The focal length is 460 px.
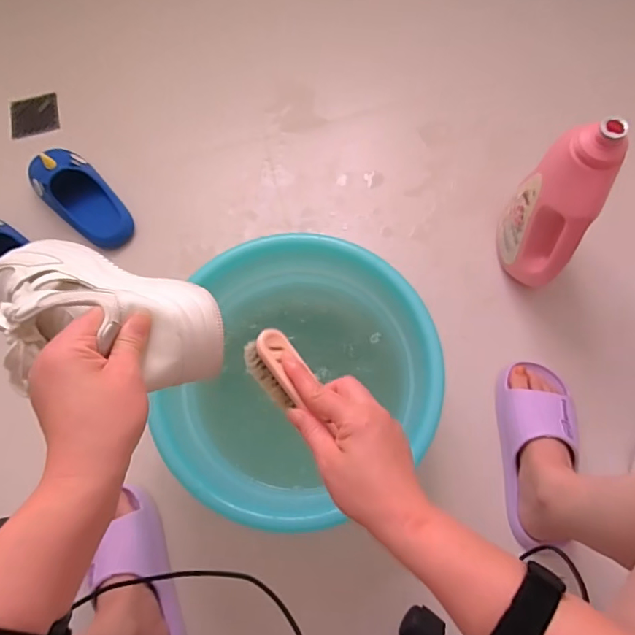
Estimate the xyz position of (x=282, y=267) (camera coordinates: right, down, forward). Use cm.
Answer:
(-5.1, -7.2, 66.6)

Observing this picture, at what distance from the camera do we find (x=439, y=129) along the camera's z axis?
2.922 feet

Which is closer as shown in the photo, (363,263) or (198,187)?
(363,263)

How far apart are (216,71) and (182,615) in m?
0.99

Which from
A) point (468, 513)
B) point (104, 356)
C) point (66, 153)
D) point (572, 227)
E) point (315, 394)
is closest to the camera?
point (104, 356)

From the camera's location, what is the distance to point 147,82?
96.5 centimetres

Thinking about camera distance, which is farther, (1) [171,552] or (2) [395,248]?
(2) [395,248]

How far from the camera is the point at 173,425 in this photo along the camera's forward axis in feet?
1.92

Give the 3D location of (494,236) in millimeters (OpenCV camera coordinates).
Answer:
(293, -135, 769)

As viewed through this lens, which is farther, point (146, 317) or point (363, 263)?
point (363, 263)

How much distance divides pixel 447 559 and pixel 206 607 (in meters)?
0.47

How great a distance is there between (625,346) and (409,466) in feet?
1.94

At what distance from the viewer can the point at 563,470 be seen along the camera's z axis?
577mm

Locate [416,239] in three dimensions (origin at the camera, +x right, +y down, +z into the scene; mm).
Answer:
(174, -138, 814)

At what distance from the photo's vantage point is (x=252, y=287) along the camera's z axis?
2.235 feet

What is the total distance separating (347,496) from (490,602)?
108mm

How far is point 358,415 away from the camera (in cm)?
35.0

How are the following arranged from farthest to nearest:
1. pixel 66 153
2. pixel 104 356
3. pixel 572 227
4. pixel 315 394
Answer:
pixel 66 153
pixel 572 227
pixel 315 394
pixel 104 356

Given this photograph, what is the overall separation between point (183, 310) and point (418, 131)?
27.92 inches

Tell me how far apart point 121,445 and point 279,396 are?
0.14 meters

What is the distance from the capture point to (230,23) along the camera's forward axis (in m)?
1.03

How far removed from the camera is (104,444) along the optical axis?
0.27m

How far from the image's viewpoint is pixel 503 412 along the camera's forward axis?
2.248 ft
